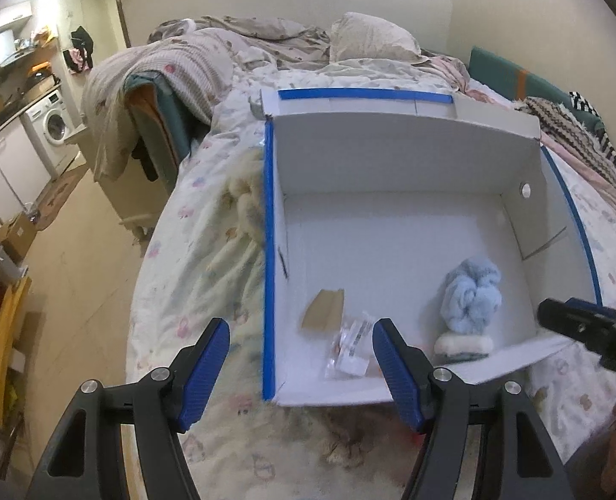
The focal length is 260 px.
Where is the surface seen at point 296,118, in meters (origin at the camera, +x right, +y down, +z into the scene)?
(-0.010, -0.118, 0.215)

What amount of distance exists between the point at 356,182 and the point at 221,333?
0.818 feet

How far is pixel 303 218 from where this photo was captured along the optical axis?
0.31 m

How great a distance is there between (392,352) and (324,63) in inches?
48.92

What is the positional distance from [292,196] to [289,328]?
0.523ft

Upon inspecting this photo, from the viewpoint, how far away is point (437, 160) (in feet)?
0.87

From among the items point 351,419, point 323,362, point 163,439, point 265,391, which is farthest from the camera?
point 323,362

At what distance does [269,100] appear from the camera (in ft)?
0.71

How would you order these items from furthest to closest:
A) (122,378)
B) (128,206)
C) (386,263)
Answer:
(128,206)
(122,378)
(386,263)

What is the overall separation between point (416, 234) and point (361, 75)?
2.527ft

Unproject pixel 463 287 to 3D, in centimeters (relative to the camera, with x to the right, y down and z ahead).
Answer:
(15.2, 3.7, 22.3)

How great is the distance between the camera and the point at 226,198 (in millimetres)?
371

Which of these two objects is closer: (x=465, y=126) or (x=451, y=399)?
(x=451, y=399)

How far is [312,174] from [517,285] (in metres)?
0.30

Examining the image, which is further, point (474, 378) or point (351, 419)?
point (351, 419)

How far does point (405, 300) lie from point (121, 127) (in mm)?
618

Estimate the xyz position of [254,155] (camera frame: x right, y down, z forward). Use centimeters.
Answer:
(-7.2, -13.0, 34.0)

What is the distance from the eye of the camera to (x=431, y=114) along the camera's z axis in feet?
1.34

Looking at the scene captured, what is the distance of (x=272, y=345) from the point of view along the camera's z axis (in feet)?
0.48

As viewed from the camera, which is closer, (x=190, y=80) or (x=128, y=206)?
(x=190, y=80)

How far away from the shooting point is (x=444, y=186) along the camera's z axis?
0.31 metres

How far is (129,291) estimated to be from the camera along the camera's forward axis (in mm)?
851

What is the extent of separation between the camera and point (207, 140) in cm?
46.9
